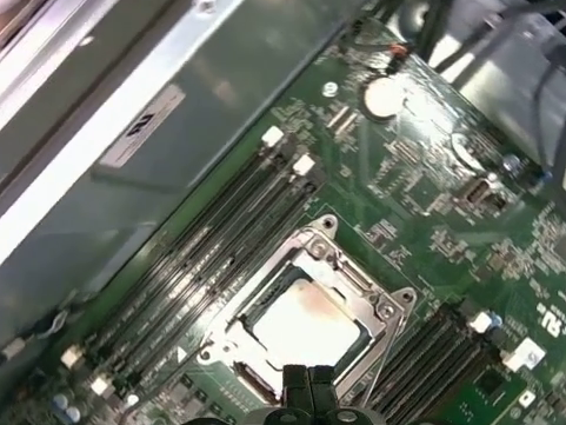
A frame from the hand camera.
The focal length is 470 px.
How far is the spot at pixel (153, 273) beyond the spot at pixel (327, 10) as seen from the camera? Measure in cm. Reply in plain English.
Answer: Relative to the spot at pixel (327, 10), the spot at pixel (153, 273) is further back by 4.3 centimetres.
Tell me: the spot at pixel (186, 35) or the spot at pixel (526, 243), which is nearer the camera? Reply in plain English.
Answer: Of the two, the spot at pixel (186, 35) and the spot at pixel (526, 243), the one nearest the camera is the spot at pixel (186, 35).
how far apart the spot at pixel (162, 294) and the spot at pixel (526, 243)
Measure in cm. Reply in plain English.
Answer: Going straight from the spot at pixel (162, 294) to the spot at pixel (526, 243) covers 19.0 centimetres.
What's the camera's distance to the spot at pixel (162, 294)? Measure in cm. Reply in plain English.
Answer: The spot at pixel (162, 294) is at a depth of 24.2 centimetres.
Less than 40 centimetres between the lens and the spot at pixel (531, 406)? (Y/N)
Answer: Y.
